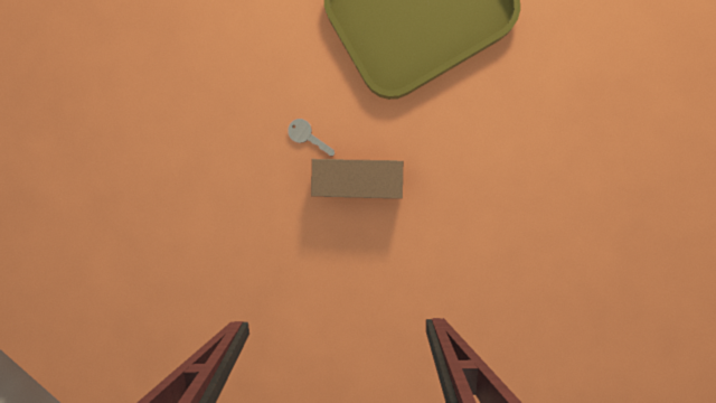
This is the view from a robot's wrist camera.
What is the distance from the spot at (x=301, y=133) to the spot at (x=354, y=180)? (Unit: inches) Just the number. 3.3
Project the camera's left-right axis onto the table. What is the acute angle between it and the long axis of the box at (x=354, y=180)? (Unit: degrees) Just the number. 2
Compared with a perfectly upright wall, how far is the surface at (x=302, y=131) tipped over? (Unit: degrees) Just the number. 90
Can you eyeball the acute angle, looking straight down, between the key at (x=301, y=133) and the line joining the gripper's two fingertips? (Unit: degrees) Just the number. 46
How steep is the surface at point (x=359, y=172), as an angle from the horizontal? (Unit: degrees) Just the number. 0
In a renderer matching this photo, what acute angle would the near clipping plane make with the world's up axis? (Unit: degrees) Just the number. 86
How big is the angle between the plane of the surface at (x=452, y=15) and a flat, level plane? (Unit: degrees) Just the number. 0
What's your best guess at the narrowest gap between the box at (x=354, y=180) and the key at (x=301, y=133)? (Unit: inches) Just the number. 0.2
